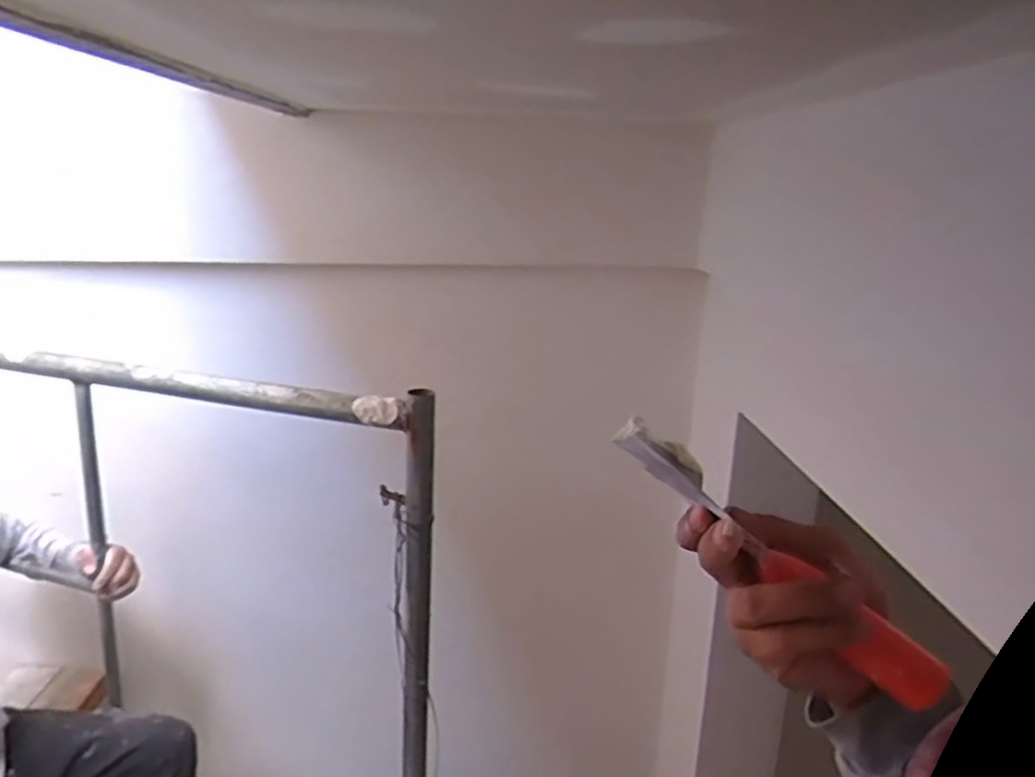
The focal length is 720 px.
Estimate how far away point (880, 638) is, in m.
0.39
